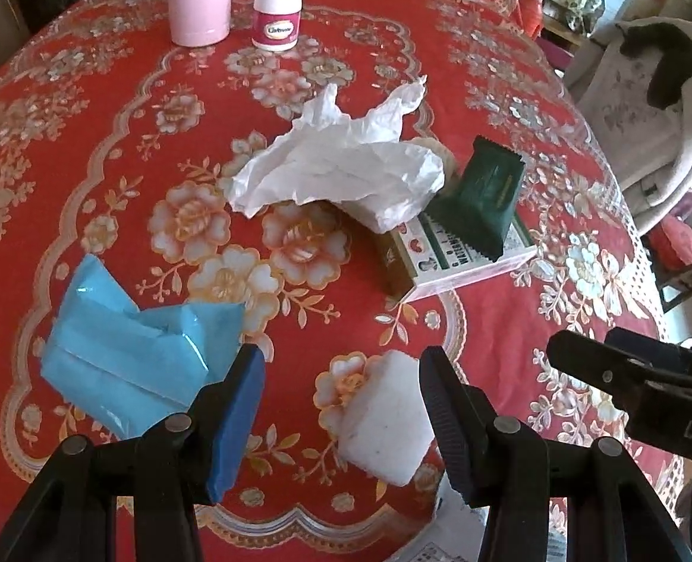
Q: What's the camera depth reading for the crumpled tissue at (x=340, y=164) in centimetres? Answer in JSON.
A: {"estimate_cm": 20.2}
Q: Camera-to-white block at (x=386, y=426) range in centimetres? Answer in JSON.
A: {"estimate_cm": 15.7}
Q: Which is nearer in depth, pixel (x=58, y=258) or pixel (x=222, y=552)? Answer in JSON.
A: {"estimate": "pixel (x=222, y=552)"}
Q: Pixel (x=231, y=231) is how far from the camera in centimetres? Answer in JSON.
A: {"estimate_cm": 22.0}
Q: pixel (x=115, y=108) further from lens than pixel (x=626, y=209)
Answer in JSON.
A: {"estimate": false}
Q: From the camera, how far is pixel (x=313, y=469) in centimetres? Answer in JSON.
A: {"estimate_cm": 16.8}
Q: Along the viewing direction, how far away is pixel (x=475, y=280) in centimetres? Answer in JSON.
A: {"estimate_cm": 23.2}
